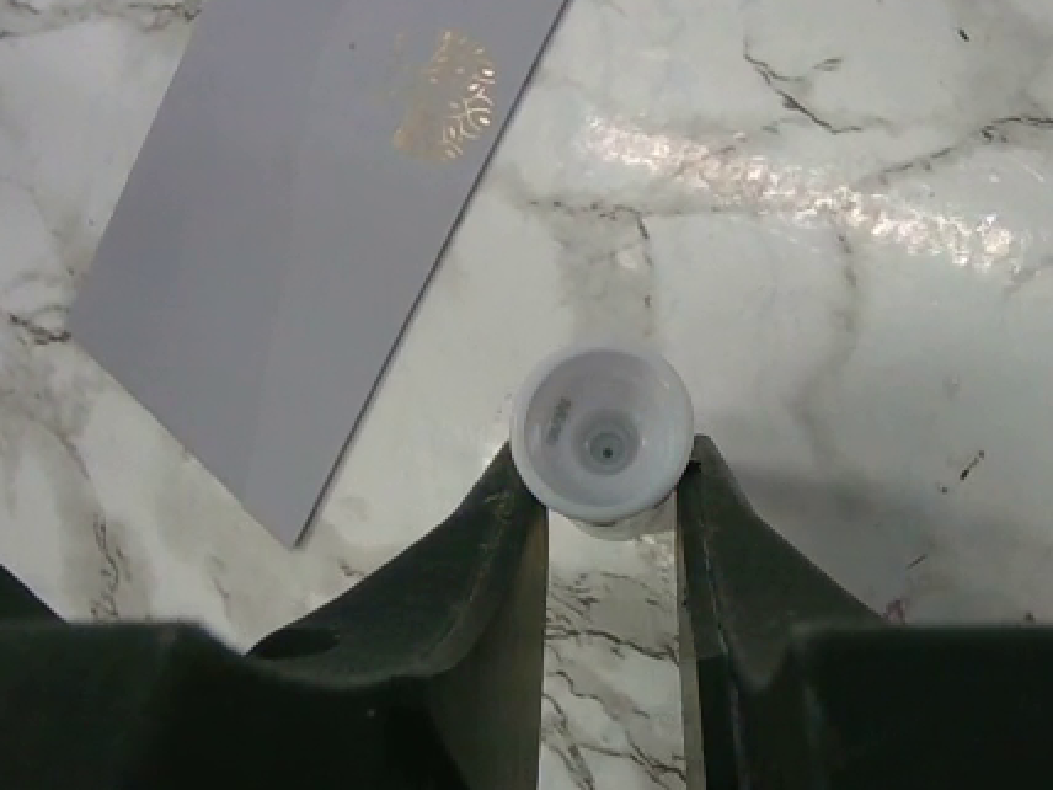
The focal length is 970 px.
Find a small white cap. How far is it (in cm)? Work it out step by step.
Pixel: (603, 414)
Opposite edges: (512, 434), (692, 434)
Apparent size = 692 - 512 = 180 px
Actual size ≈ 2.1 cm
Distance = focal length · actual size / apparent size = 970 · 2.1 / 180 = 11.3 cm
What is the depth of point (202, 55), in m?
0.26
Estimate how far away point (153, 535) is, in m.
0.25
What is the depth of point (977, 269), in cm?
16.7
